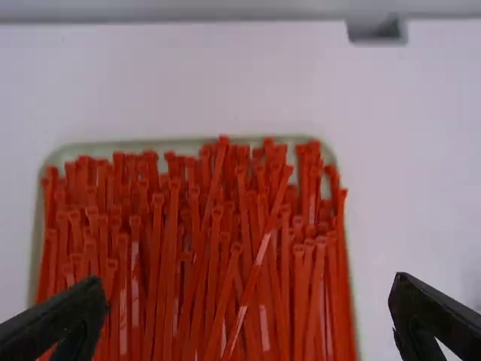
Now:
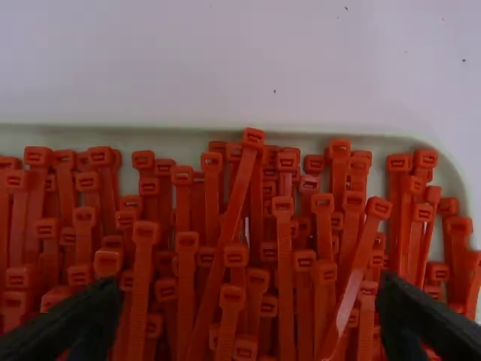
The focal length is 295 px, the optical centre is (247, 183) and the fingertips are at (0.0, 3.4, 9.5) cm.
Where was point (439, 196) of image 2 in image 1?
[322, 164]
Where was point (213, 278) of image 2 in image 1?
[208, 207]
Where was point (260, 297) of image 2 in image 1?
[231, 213]
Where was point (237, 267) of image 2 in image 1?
[219, 199]
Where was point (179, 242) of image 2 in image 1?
[191, 191]
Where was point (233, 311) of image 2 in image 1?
[218, 218]
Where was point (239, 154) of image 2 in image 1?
[217, 149]
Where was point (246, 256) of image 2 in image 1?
[223, 195]
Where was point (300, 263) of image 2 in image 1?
[249, 196]
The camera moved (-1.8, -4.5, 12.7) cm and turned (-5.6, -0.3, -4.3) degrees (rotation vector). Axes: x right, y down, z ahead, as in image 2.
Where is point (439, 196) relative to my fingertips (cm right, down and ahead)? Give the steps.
Same point in image 1: (322, 164)
Lens distortion: small
Without the rotation = (322, 164) rotated by (5.6, 0.3, 4.3) degrees = (327, 141)
Parallax in x = 327 - 439 = -112 px
Pixels from centre = 327 - 247 = 80 px
Depth = (focal length · move right - pixels from centre · move ahead) / parallax = (295 · (-1.8) - 80 · 12.7) / (-112) = (-531 - 1016) / (-112) = -1547 / (-112) = 13.8 cm
Right of the camera = (x - centre x) · depth / focal length = (439 - 247) · 13.8 / 295 = 9.0 cm
Down from the camera = (y - centre y) · depth / focal length = (196 - 183) · 13.8 / 295 = 0.6 cm
Offset = (right, down, depth) - fingertips = (9.0, 0.6, 13.8) - (0.0, 3.4, 9.5) = (9.0, -2.8, 4.3) cm
Between the fingers? no
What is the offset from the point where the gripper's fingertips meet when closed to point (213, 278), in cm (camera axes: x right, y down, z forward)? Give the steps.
Same point in image 1: (208, 207)
Lens distortion: small
Without the rotation = (208, 207) rotated by (5.6, 0.3, 4.3) degrees = (209, 175)
Parallax in y = 175 - 278 = -103 px
Pixels from centre = 175 - 183 = -8 px
Depth = (focal length · move down - pixels from centre · move ahead) / parallax = (295 · (-4.5) - (-8) · 12.7) / (-103) = (-1327.5 - (-101.6)) / (-103) = -1225.9 / (-103) = 11.9 cm
Right of the camera = (x - centre x) · depth / focal length = (213 - 247) · 11.9 / 295 = -1.4 cm
Down from the camera = (y - centre y) · depth / focal length = (278 - 183) · 11.9 / 295 = 3.8 cm
Offset = (right, down, depth) - fingertips = (-1.4, 3.8, 11.9) - (0.0, 3.4, 9.5) = (-1.4, 0.4, 2.4) cm
Between the fingers? no
